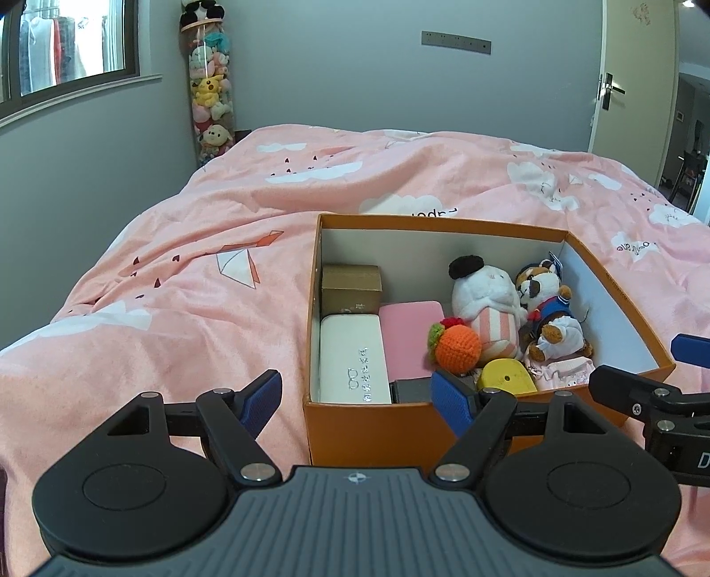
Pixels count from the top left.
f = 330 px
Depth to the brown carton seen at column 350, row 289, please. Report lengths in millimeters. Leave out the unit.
313
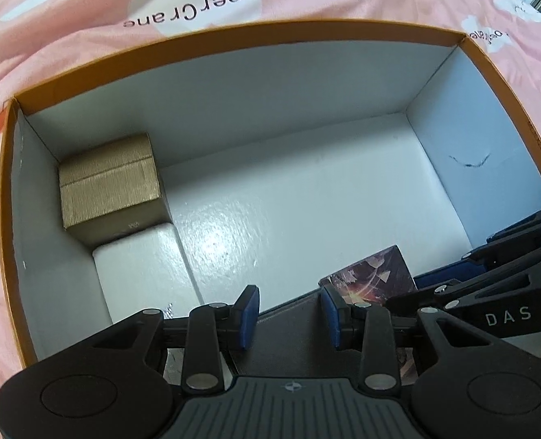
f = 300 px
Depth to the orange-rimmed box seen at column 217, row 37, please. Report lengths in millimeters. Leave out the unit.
121
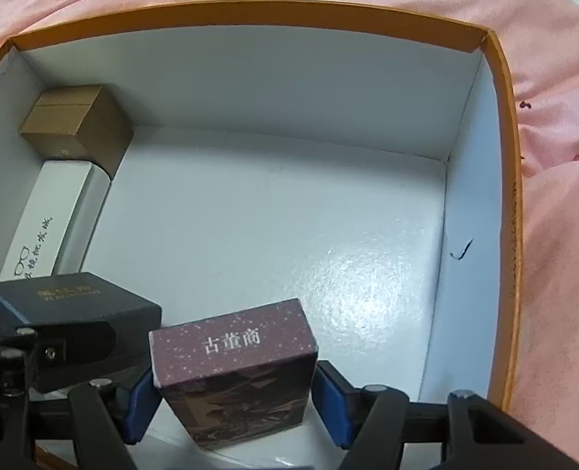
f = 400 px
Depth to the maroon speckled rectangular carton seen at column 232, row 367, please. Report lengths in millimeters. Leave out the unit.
113
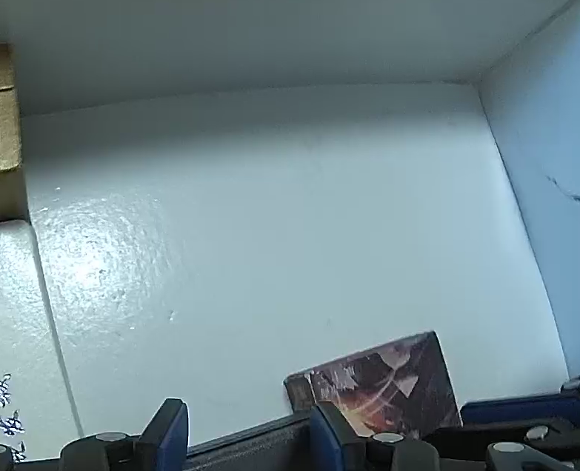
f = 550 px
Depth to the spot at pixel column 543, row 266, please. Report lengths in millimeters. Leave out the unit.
264
